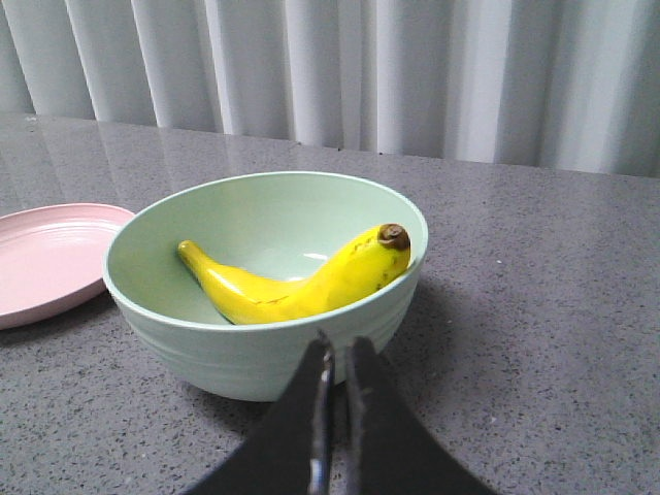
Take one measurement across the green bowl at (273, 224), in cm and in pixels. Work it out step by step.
True size ~ 16.8 cm
Opposite edges: (128, 322), (427, 239)
Apparent size = sqrt((427 - 128)**2 + (322 - 239)**2) = 310 px
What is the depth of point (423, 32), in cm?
65.3
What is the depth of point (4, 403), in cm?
32.6
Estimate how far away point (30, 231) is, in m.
0.518
